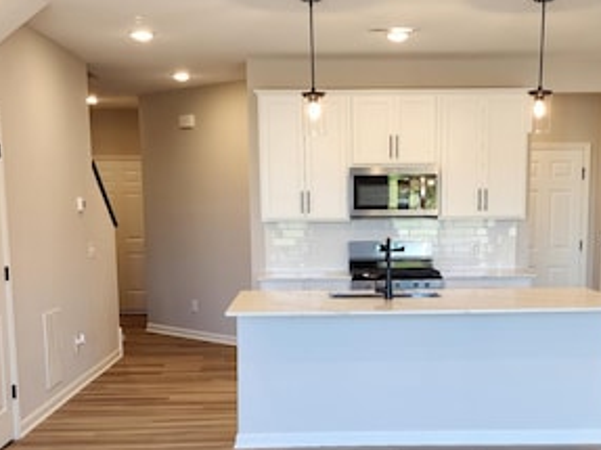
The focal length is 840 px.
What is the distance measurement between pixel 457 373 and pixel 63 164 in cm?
350

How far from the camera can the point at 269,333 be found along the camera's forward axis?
5112 millimetres

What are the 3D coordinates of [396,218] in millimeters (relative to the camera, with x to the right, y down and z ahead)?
(829, -43, 7213)

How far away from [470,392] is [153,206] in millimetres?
5499

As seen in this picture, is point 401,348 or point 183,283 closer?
point 401,348

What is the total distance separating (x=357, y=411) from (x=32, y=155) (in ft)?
9.37

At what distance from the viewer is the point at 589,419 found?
501 centimetres

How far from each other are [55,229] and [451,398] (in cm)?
321

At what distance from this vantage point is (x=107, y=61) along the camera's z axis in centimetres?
750

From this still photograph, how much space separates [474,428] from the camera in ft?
16.6

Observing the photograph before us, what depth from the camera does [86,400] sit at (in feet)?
21.3

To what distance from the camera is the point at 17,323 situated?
553 centimetres

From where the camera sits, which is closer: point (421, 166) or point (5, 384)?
point (5, 384)

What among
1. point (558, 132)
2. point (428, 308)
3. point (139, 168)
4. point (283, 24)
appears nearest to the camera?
point (428, 308)

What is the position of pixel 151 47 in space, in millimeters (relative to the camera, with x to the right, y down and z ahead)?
(-1136, -1349, 6808)

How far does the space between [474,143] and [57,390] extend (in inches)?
151

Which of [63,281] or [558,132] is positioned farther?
[558,132]

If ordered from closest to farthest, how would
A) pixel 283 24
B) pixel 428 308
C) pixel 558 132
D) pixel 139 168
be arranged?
pixel 428 308 → pixel 283 24 → pixel 558 132 → pixel 139 168

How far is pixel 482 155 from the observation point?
6998 mm

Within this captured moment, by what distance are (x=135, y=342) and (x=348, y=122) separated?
3.82m

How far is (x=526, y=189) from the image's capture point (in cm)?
699

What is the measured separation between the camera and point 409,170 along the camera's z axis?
6958 millimetres

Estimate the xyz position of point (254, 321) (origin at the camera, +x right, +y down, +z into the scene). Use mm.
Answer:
(-278, 594, 5119)
